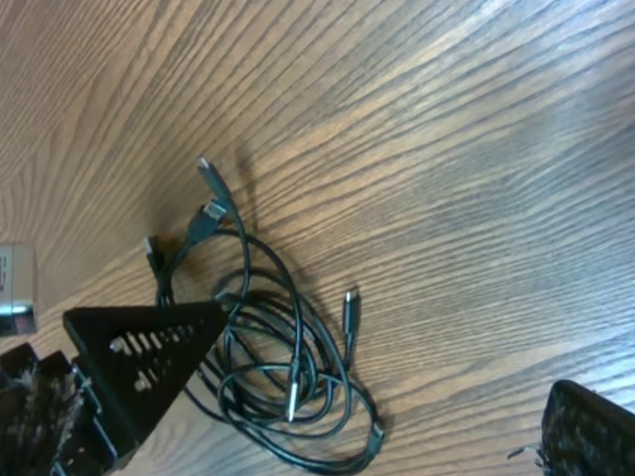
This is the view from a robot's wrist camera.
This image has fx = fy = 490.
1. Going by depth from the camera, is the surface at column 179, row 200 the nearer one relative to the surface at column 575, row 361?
No.
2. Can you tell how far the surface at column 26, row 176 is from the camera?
Roughly 17.6 inches.
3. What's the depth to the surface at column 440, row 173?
Roughly 9.8 inches.
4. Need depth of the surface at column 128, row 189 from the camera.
Roughly 14.9 inches.
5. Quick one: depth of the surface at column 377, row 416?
Roughly 13.2 inches.
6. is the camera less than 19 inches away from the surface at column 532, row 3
Yes.
